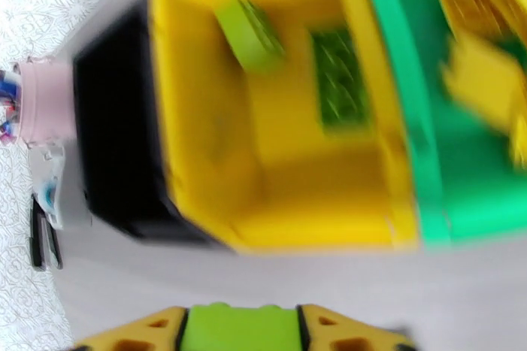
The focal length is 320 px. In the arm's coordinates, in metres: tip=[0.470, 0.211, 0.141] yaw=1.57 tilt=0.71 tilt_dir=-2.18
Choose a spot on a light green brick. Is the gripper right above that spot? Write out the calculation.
Light green brick: pixel (242, 334)
Where the gripper would land: (255, 321)
Error right in the picture ≈ 0.005 m (as if seen from straight overhead; perspective puts the point's pixel left of the landing spot)
Error up in the picture ≈ 0.004 m
Picture right, in the arm's axes = (cos(yaw), sin(yaw)) = (cos(1.57), sin(1.57)) = (0.001, 1.000)
Picture up, in the arm's axes = (-sin(yaw), cos(yaw)) = (-1.000, 0.001)
Move = error right × picture right + error up × picture up = 0.005 × (0.001, 1.000) + 0.004 × (-1.000, 0.001) = (-0.004, 0.005) m
Target = tip + move = (0.470, 0.211) + (-0.004, 0.005) = (0.466, 0.216) m
Length of the move = √((-0.004)² + 0.005²) = 0.006 m
Lined up (within 0.02 m)? 0.006 < 0.02, so yes
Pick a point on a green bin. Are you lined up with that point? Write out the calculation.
Green bin: pixel (430, 158)
Where the gripper would land: (255, 321)
Error right in the picture ≈ 0.044 m
Error up in the picture ≈ 0.049 m
Picture right, in the arm's axes = (cos(yaw), sin(yaw)) = (cos(1.57), sin(1.57)) = (0.001, 1.000)
Picture up, in the arm's axes = (-sin(yaw), cos(yaw)) = (-1.000, 0.001)
Move = error right × picture right + error up × picture up = 0.044 × (0.001, 1.000) + 0.049 × (-1.000, 0.001) = (-0.049, 0.044) m
Target = tip + move = (0.470, 0.211) + (-0.049, 0.044) = (0.421, 0.255) m
Length of the move = √((-0.049)² + 0.044²) = 0.066 m
Lined up (within 0.02 m)? 0.066 ≥ 0.02, so no
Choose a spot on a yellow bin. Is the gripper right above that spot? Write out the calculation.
Yellow bin: pixel (287, 143)
Where the gripper would land: (255, 321)
Error right in the picture ≈ -0.053 m (as if seen from straight overhead; perspective puts the point's pixel right of the landing spot)
Error up in the picture ≈ 0.050 m
Picture right, in the arm's axes = (cos(yaw), sin(yaw)) = (cos(1.57), sin(1.57)) = (0.001, 1.000)
Picture up, in the arm's axes = (-sin(yaw), cos(yaw)) = (-1.000, 0.001)
Move = error right × picture right + error up × picture up = -0.053 × (0.001, 1.000) + 0.050 × (-1.000, 0.001) = (-0.050, -0.053) m
Target = tip + move = (0.470, 0.211) + (-0.050, -0.053) = (0.420, 0.158) m
Length of the move = √((-0.050)² + (-0.053)²) = 0.073 m
Lined up (within 0.02 m)? 0.073 ≥ 0.02, so no
